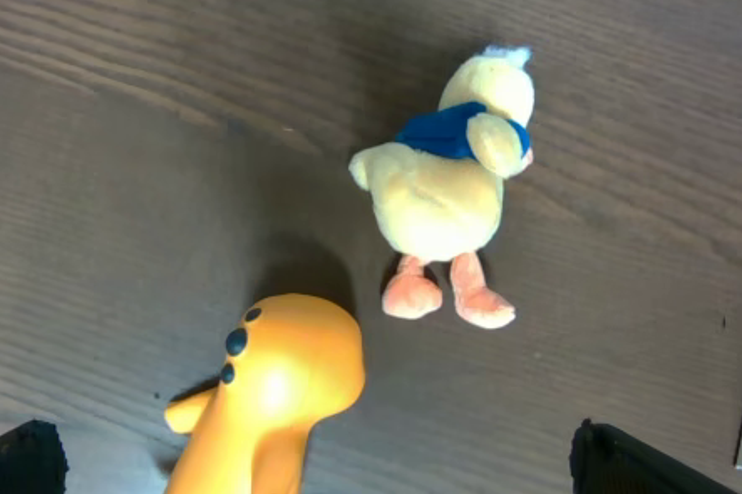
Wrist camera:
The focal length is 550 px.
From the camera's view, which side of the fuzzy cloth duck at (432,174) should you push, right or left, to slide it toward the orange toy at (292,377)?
right
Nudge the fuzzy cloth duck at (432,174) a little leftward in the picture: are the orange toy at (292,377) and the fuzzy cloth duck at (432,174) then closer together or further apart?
closer together
